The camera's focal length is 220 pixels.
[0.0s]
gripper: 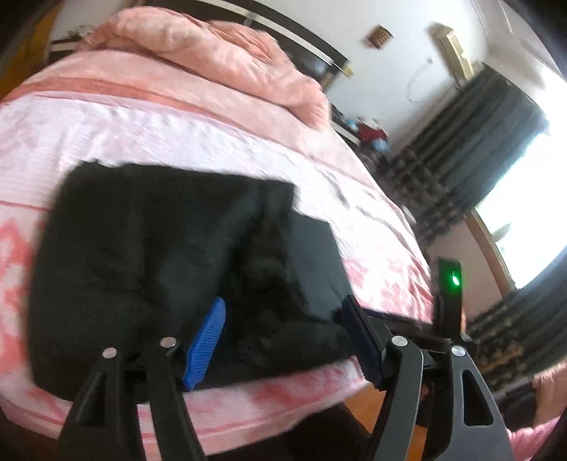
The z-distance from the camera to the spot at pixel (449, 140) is 1.86 m.
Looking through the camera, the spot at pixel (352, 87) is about 1.71 m away.
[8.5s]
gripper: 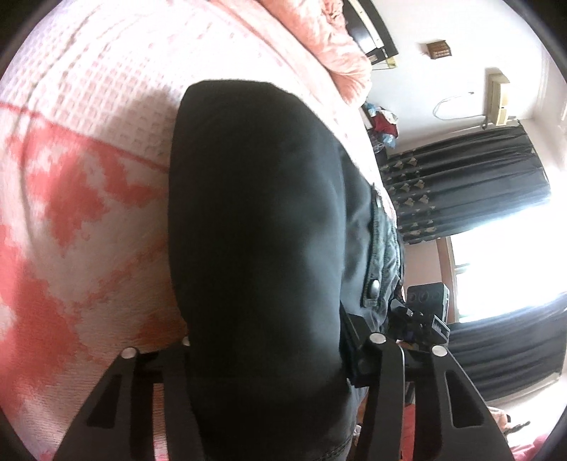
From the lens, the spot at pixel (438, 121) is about 1.90 m away.
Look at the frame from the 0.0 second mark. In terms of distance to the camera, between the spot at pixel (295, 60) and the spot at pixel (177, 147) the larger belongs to the spot at pixel (295, 60).
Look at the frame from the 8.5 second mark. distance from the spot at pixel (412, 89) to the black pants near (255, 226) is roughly 2.54 m
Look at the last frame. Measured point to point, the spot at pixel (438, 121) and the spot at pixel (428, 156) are 0.51 m apart.
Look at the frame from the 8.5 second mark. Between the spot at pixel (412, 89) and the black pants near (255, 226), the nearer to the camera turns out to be the black pants near (255, 226).
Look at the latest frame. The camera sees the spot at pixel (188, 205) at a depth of 0.08 m.
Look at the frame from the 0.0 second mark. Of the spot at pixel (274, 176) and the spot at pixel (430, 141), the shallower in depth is the spot at pixel (274, 176).
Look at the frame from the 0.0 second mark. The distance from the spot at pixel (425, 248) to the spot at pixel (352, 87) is 1.96 m.
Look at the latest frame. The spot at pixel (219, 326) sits 0.07 m from the camera.
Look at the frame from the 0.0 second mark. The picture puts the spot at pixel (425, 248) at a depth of 2.17 m.
